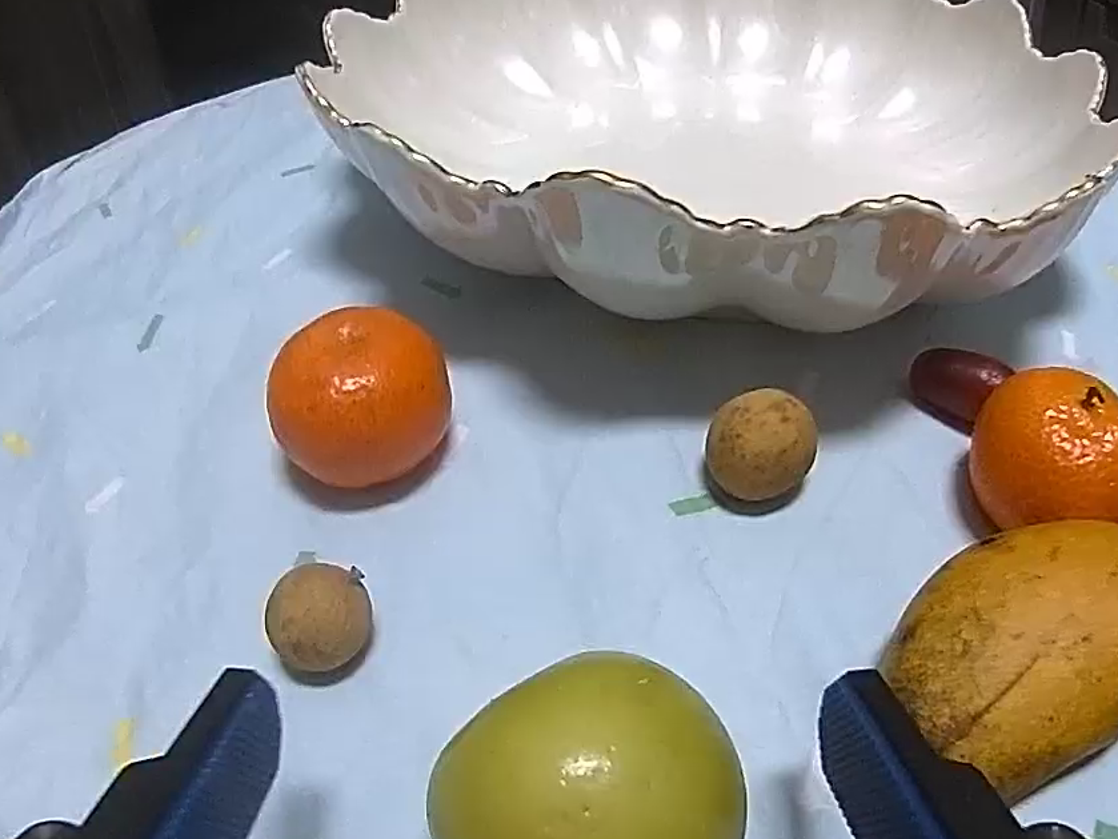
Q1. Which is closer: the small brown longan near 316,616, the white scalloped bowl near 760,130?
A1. small brown longan

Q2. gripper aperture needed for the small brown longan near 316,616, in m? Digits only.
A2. 0.022

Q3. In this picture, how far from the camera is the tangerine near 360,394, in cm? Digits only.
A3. 17.9

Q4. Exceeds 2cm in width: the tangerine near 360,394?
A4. yes

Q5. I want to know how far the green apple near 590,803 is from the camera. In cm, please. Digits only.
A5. 10.0

